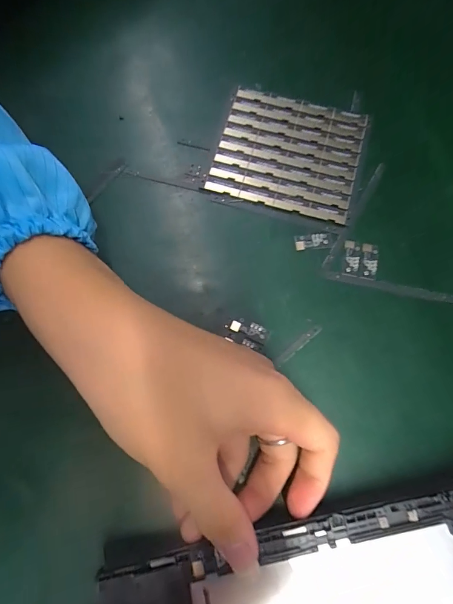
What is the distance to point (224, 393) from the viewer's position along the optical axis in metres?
0.150

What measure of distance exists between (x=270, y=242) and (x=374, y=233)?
0.073 metres

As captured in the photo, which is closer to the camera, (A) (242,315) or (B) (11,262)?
(B) (11,262)

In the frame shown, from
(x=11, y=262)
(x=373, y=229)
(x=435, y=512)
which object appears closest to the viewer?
(x=11, y=262)

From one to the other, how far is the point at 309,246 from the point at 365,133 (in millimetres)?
103

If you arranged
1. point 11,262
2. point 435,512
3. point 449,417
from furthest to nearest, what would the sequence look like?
point 449,417, point 435,512, point 11,262

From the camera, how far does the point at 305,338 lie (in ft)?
0.738

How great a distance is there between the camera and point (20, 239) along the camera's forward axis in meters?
0.150

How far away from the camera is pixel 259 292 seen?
9.22 inches

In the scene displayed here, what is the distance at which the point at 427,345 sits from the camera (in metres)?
0.225

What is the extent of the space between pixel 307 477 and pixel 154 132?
25.5cm

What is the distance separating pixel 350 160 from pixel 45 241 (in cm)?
21.5

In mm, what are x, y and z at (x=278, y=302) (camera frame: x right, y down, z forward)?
(34, 0, 231)

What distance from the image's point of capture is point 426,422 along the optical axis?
211 mm

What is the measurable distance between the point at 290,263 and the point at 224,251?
4.6cm

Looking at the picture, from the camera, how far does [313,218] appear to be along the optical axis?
246mm

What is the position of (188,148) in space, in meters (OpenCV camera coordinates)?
(-0.028, -0.114, 0.259)

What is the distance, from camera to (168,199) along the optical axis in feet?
0.823

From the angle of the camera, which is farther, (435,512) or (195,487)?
(435,512)

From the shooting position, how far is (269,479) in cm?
18.9

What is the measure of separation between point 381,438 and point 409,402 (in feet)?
0.093

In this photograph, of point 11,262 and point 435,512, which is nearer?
point 11,262

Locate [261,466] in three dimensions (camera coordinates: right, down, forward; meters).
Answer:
(0.020, 0.092, 0.194)
